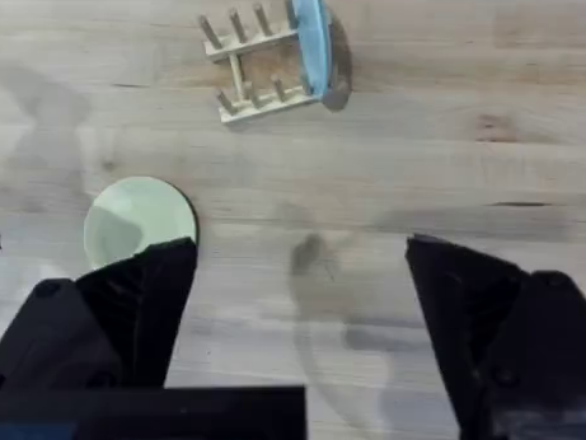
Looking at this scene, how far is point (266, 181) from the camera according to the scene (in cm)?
45.8

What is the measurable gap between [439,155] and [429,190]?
3.4 cm

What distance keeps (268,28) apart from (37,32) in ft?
0.832

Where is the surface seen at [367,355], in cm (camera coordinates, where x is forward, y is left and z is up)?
(43.9, -7.1, -12.8)

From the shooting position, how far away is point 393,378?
1.429 feet

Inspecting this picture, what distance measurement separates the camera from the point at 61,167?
1.580 feet

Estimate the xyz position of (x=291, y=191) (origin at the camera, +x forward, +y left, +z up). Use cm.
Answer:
(45.5, 0.1, 2.8)

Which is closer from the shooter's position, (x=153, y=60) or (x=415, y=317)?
(x=415, y=317)

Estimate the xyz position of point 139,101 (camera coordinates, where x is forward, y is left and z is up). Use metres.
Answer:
(0.476, 0.157, 0.122)

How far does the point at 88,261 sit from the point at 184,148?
0.151m

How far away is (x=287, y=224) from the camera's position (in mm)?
453

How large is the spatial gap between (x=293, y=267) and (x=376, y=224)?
0.091 m

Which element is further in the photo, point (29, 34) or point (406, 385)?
point (29, 34)

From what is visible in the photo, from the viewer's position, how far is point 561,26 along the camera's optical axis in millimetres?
436

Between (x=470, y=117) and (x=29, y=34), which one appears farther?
(x=29, y=34)

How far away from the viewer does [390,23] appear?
45.3 cm

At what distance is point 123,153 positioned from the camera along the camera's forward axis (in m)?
0.475

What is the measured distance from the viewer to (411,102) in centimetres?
44.7

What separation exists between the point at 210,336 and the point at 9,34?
0.384 m

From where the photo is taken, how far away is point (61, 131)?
48.4cm

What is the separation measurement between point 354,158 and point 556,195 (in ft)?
0.622
